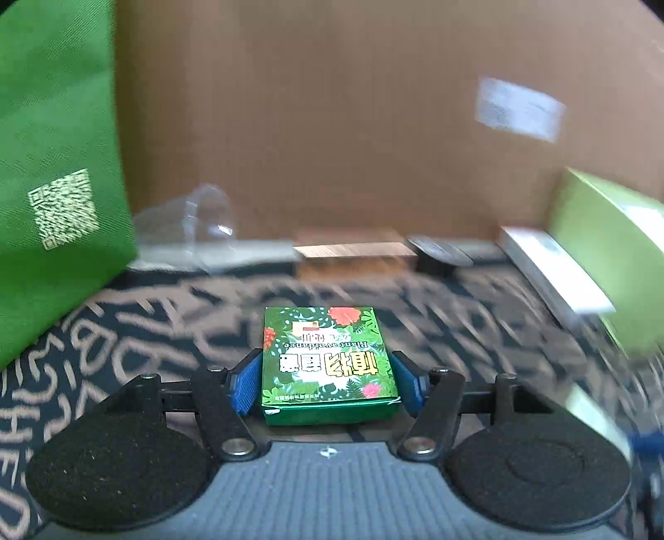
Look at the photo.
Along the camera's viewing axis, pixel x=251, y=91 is 18.8 cm out.
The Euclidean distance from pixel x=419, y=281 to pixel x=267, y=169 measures 15.0 cm.
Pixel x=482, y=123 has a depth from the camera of 21.0 cm.
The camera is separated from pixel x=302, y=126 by 21.0 cm.
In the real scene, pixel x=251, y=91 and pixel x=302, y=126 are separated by 4.7 cm, point to point.
